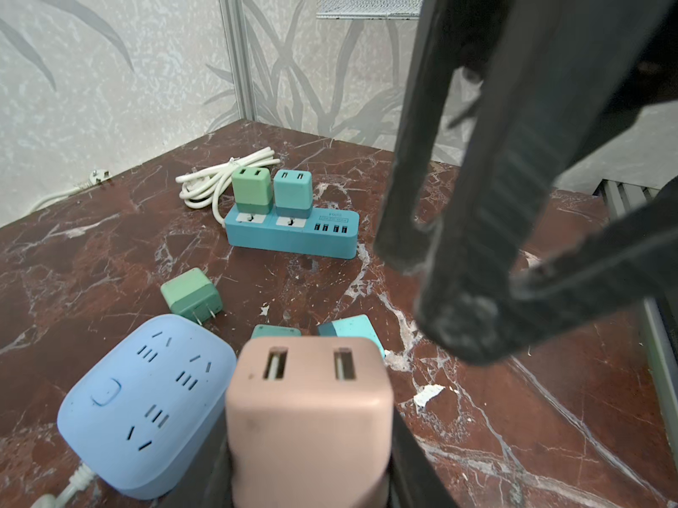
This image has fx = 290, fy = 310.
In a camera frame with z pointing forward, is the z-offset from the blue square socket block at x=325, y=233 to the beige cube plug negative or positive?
negative
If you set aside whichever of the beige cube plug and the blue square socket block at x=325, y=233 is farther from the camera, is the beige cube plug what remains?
yes
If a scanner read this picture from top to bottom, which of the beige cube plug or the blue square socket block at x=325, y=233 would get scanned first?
the blue square socket block
